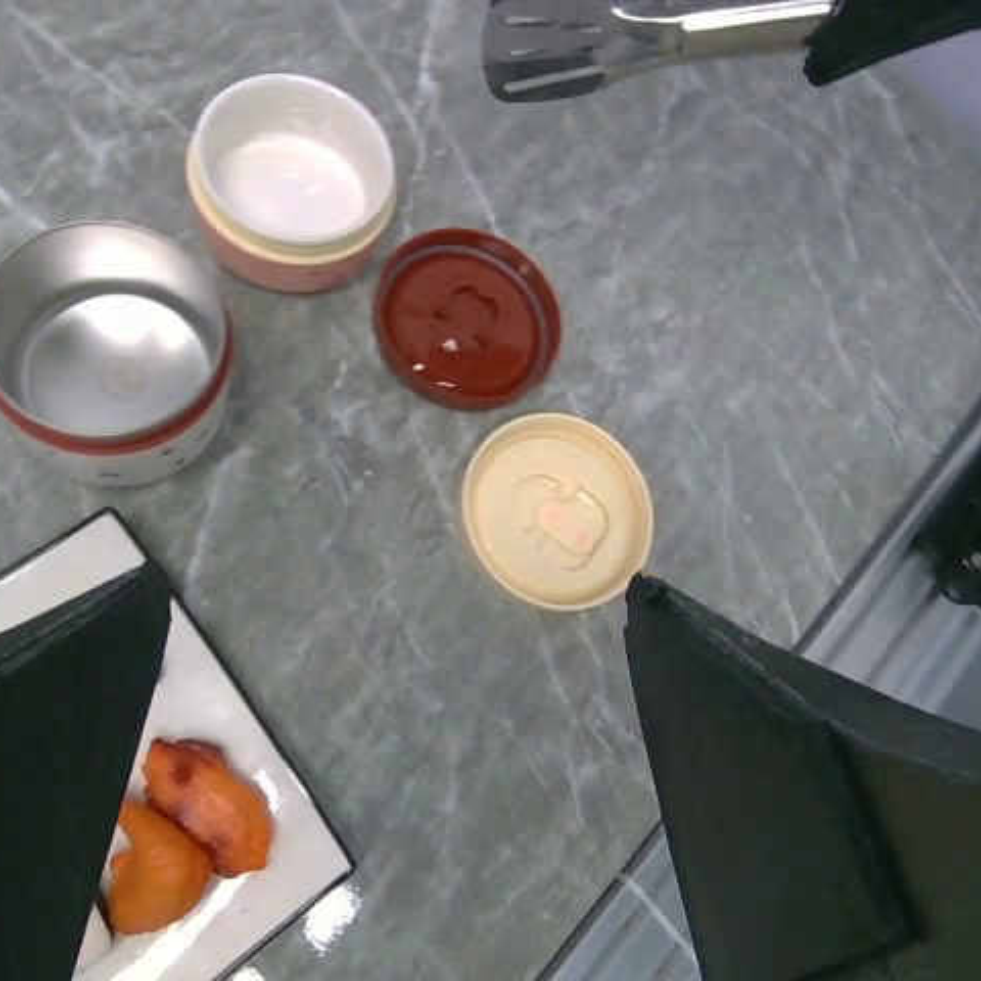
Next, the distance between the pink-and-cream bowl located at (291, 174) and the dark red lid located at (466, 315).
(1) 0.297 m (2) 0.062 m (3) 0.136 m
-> (3) 0.136 m
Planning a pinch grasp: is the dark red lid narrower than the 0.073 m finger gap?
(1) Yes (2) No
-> (2) No
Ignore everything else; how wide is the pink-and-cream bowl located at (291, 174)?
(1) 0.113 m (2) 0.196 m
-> (1) 0.113 m
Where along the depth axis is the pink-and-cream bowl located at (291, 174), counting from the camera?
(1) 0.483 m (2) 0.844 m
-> (1) 0.483 m
